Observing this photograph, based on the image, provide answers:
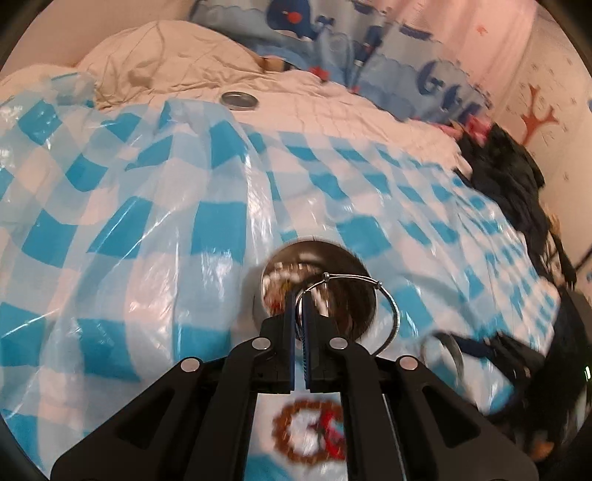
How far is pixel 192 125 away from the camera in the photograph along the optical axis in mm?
242

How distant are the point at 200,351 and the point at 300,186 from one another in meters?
0.242

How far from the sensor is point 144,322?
13.3cm

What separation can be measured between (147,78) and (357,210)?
2.027 feet

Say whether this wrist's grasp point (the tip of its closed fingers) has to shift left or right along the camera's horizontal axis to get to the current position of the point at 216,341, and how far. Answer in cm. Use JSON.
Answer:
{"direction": "left", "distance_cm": 5.8}

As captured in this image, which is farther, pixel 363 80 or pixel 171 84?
pixel 363 80

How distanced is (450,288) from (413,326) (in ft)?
0.252

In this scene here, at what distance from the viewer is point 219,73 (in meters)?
0.560

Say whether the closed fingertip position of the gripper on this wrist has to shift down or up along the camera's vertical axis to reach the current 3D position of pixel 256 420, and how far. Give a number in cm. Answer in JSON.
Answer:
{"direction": "down", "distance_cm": 9.5}

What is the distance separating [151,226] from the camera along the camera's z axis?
0.565ft

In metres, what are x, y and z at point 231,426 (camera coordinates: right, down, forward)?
(-0.015, 0.046, 0.041)

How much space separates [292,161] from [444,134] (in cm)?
99.8

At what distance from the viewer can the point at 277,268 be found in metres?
0.201

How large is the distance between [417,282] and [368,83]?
3.078 ft

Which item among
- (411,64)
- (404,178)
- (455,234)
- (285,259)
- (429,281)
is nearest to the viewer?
(285,259)

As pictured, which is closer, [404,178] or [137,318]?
[137,318]

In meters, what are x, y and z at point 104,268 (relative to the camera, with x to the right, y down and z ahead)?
(-0.154, 0.022, 0.137)

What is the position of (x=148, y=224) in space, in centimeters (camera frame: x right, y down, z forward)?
(-12.8, -1.5, 17.2)

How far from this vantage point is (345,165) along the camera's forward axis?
400mm

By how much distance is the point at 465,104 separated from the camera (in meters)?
0.913

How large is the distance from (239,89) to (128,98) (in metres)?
0.319

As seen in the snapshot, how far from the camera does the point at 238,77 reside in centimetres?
58.2

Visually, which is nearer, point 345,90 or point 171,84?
point 171,84

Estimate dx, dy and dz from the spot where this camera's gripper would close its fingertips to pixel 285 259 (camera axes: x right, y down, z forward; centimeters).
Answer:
(-0.7, -1.8, 7.0)

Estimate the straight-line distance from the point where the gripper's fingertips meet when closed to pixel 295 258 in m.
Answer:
0.078

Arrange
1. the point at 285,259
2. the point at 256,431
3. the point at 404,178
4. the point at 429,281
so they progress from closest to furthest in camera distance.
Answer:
the point at 256,431 < the point at 285,259 < the point at 429,281 < the point at 404,178

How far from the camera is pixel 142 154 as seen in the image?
218mm
